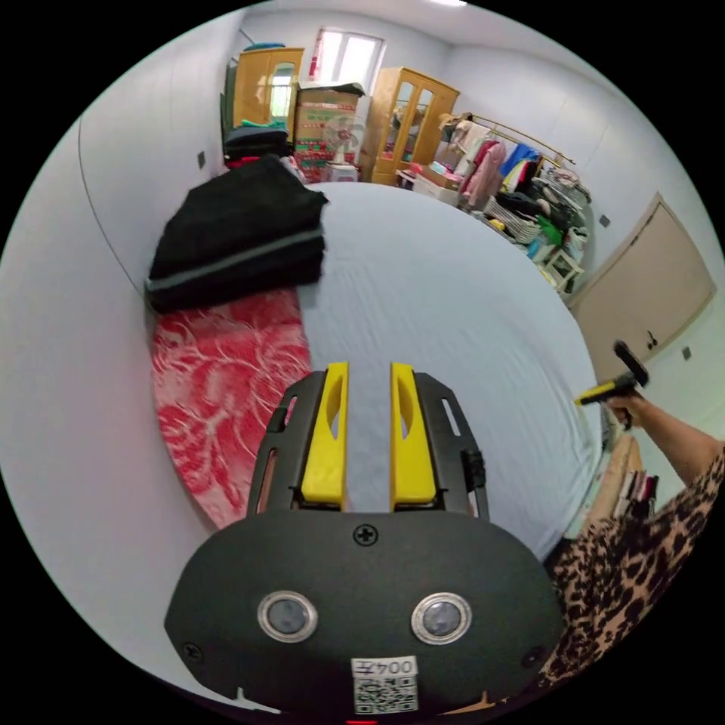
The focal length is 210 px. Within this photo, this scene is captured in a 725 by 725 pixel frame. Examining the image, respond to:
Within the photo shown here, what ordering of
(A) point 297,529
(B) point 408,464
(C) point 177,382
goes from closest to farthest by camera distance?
(A) point 297,529 → (B) point 408,464 → (C) point 177,382

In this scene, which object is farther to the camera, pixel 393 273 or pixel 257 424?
pixel 393 273

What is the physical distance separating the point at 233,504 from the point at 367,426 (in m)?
0.204

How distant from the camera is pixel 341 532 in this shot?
0.046 m

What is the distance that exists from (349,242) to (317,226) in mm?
188

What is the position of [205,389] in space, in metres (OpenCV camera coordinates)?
(-0.231, 0.029, 0.253)

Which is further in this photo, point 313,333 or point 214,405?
point 313,333

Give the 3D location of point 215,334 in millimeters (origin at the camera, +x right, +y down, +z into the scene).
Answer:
(-244, -55, 292)

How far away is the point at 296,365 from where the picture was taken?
0.977 feet

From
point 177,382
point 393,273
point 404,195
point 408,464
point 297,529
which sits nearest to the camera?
point 297,529

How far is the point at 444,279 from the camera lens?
0.461 meters

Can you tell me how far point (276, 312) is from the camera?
330 mm

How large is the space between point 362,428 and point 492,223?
1.859m

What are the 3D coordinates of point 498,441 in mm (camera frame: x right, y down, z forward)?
(221, 121, 305)

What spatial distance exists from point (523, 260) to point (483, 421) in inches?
30.84

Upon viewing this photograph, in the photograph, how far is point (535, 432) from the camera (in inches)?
12.90

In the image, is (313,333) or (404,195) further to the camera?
(404,195)

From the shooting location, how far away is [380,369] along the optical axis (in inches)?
12.58

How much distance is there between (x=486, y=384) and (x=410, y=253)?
358 mm

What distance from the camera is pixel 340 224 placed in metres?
0.490

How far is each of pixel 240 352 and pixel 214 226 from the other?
207 millimetres

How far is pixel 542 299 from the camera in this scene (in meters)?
0.563

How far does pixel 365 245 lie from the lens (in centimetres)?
46.1
